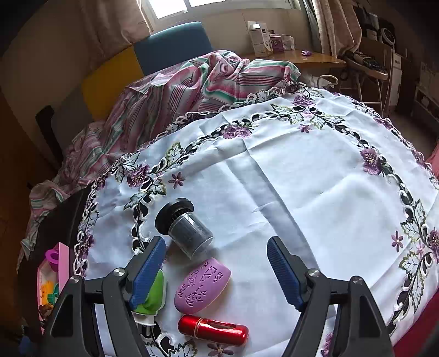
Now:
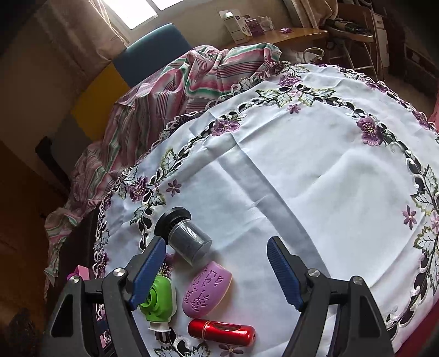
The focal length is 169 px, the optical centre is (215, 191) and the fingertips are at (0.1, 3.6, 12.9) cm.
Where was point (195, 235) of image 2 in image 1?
[199, 228]
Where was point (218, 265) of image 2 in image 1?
[218, 262]
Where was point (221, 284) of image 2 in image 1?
[220, 280]
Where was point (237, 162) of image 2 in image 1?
[245, 167]
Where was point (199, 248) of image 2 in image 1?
[202, 242]
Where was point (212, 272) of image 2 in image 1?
[212, 268]
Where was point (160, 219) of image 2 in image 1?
[164, 208]
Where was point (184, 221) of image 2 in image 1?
[189, 213]
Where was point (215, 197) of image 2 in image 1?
[220, 196]
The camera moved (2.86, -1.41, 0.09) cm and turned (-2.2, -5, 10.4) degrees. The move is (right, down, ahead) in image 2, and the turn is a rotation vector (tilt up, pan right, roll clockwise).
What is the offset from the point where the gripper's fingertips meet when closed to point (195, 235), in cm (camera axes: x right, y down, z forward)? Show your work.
In image 1: (199, 228)
Lens distortion: small
Without the rotation = (199, 228) rotated by (2.2, 5, -10.4) degrees = (220, 222)
Disparity in x = 220 - 195 = 25 px
Pixels from centre = 220 - 215 = 5 px
Depth = (focal length × move right - pixels from centre × move ahead) / disparity = (169 × 2.86 - 5 × 0.09) / 25 = (483.34 - 0.45) / 25 = 482.89 / 25 = 19.3 cm
Right of the camera = (x - centre x) × depth / focal length = (195 - 215) × 19.3 / 169 = -2.3 cm
Down from the camera = (y - centre y) × depth / focal length = (235 - 191) × 19.3 / 169 = 5.0 cm
From the fingertips = (right, down, depth) - fingertips = (-2.3, 5.0, 19.3) - (0.1, 3.6, 12.9) = (-2.4, 1.4, 6.4) cm
Would the fingertips close on that exact spot? no
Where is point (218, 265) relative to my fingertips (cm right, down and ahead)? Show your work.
In image 1: (218, 262)
Lens distortion: small
Without the rotation = (218, 262) rotated by (2.2, 5, -10.4) degrees = (245, 252)
Disparity in x = 245 - 218 = 27 px
Pixels from centre = 245 - 215 = 30 px
Depth = (focal length × move right - pixels from centre × move ahead) / disparity = (169 × 2.86 - 30 × 0.09) / 27 = (483.34 - 2.7) / 27 = 480.64 / 27 = 17.8 cm
Right of the camera ≈ 0.3 cm
Down from the camera ≈ 8.3 cm
From the fingertips = (right, down, depth) - fingertips = (0.3, 8.3, 17.8) - (0.1, 3.6, 12.9) = (0.2, 4.7, 4.9) cm
Would the fingertips close on that exact spot? no
